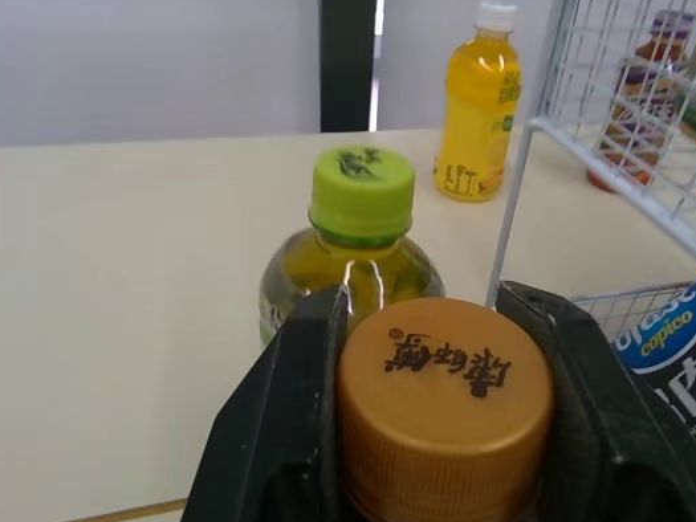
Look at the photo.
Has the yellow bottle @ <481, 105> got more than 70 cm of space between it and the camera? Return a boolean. False
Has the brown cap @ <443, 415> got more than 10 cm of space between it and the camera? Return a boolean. False
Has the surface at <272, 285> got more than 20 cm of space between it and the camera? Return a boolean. False
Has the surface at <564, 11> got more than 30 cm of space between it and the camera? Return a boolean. False
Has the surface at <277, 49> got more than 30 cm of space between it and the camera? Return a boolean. True
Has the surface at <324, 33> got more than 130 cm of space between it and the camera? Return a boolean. False
